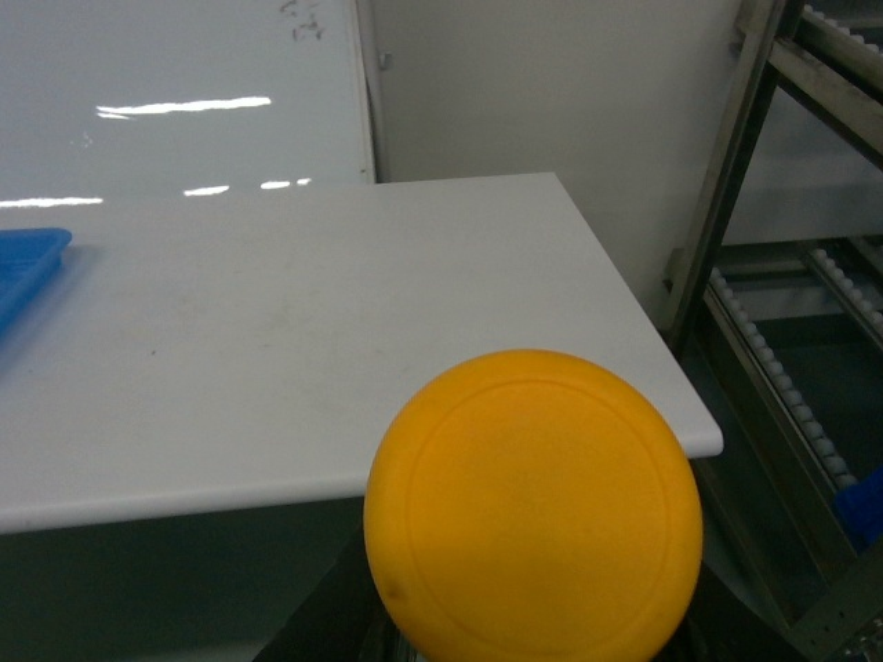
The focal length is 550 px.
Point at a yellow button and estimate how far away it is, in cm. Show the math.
Pixel: (533, 505)
Endpoints: (364, 505), (700, 505)
Span in the image = 700 - 364 = 336 px
True span ≈ 4.1 cm
Distance = focal length * true span / span in the image = 550 * 4.1 / 336 = 6.7 cm
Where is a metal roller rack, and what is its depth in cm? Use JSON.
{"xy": [809, 248], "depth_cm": 134.0}
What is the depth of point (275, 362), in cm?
49.0
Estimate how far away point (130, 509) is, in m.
0.384
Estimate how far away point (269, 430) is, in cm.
43.1
